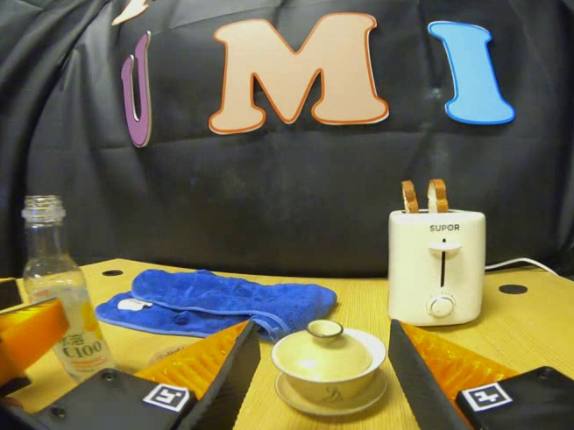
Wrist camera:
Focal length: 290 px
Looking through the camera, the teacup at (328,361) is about 173 mm away.
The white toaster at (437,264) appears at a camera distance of 295 mm.
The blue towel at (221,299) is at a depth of 376 mm.
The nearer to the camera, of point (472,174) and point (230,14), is point (472,174).
